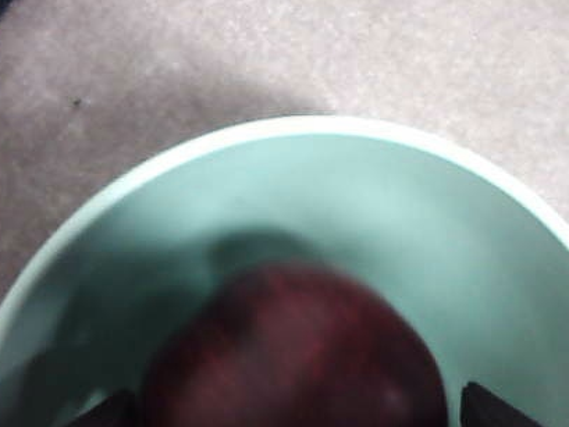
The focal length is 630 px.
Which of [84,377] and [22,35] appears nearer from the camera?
[84,377]

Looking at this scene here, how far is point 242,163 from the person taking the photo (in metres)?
0.118

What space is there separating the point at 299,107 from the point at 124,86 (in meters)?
0.046

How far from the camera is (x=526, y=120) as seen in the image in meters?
0.181

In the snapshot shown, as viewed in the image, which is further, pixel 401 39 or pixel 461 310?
pixel 401 39

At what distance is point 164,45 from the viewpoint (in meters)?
0.170

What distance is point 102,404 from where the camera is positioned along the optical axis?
0.112 metres

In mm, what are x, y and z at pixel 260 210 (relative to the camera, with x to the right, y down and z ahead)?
(-5, -1, 140)

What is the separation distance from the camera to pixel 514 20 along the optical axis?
18.5cm

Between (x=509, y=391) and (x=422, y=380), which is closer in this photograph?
(x=422, y=380)

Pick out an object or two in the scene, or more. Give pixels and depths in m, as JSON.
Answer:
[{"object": "plum", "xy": [299, 426], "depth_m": 0.096}]

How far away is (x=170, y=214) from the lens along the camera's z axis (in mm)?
124

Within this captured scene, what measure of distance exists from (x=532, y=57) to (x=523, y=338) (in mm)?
89

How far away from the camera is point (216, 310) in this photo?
11.1cm

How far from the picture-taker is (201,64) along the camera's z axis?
0.171 metres

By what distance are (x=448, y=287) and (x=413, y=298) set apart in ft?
0.038

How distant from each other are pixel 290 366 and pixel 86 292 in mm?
43

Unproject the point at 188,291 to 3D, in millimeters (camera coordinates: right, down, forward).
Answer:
(-23, 19, 149)
